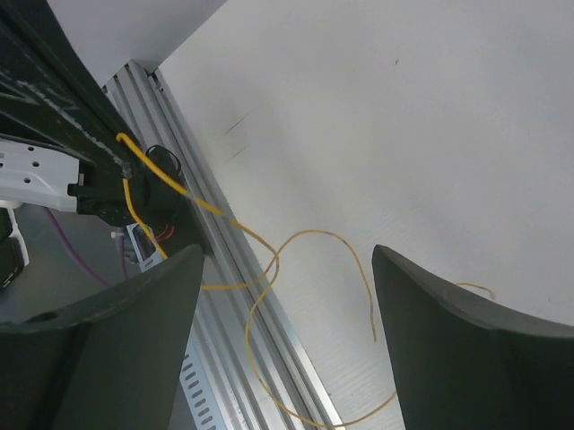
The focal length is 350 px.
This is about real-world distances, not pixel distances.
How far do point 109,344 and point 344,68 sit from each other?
445 millimetres

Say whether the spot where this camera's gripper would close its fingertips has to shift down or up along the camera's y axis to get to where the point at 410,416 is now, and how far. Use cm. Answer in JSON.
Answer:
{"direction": "down", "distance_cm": 4.3}

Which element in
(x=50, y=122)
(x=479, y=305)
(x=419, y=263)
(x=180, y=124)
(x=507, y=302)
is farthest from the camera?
(x=180, y=124)

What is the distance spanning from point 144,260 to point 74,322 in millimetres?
467

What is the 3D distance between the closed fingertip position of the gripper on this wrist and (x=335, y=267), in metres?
0.250

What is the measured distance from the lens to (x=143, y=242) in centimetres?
51.7

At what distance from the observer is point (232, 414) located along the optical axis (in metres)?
0.399

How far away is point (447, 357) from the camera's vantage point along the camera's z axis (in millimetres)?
80

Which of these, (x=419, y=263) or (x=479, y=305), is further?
(x=419, y=263)

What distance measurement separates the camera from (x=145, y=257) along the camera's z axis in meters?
0.509

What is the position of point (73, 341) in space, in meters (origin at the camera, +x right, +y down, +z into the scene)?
(-0.039, 0.022, 0.063)

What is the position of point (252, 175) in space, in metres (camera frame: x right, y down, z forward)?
(-0.047, -0.059, 0.466)

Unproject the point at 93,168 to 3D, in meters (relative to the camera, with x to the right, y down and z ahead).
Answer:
(-0.207, -0.054, 0.370)

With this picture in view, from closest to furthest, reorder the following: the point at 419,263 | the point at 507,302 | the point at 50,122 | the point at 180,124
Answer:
the point at 50,122
the point at 507,302
the point at 419,263
the point at 180,124

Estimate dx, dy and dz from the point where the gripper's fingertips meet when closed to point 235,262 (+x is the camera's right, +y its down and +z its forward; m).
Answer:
(-0.066, 0.038, 0.298)

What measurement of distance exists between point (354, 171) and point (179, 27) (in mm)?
429

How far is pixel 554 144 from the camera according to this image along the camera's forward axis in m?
0.331

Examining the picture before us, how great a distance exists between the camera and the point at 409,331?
0.348ft

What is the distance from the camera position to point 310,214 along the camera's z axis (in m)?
0.418

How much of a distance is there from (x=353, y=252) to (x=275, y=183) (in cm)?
13.6

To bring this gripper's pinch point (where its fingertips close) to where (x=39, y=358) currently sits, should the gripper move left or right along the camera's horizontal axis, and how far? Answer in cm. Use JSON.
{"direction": "left", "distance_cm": 3.8}

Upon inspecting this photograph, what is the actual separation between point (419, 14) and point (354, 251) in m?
0.298

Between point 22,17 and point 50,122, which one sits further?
point 50,122

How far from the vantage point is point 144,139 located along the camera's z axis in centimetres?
56.3

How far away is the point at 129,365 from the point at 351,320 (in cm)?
31.4

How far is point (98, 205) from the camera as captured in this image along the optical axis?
37.8 cm

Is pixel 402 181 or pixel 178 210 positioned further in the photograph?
pixel 178 210
